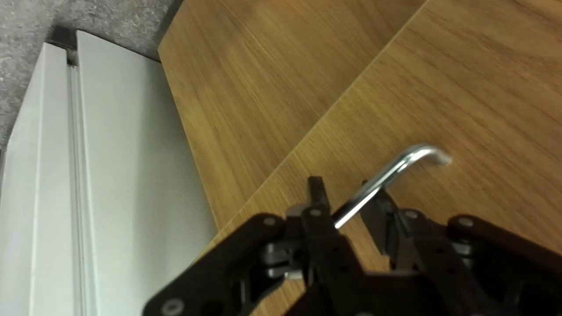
Q1. Estimate depth: the handle @ (391, 170).
A1. 5.9 inches

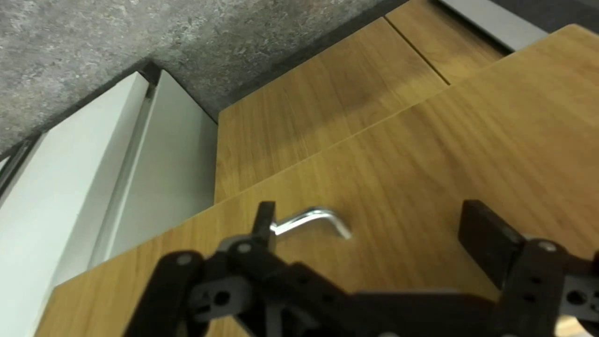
Q2. Estimate depth: point (110, 236).
A2. 19.4 inches

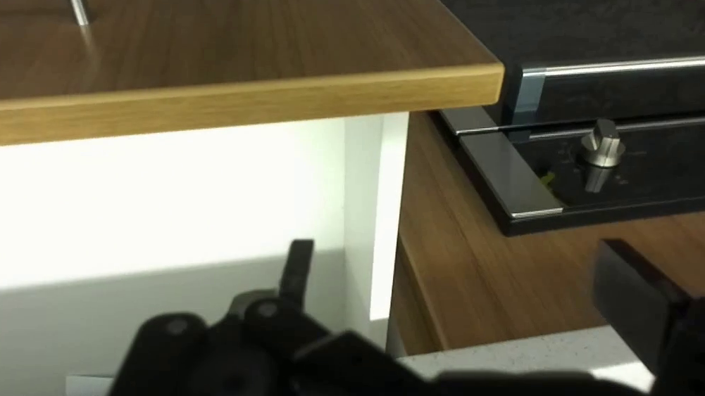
Q3. Estimate depth: point (629, 193).
A3. 17.6 inches

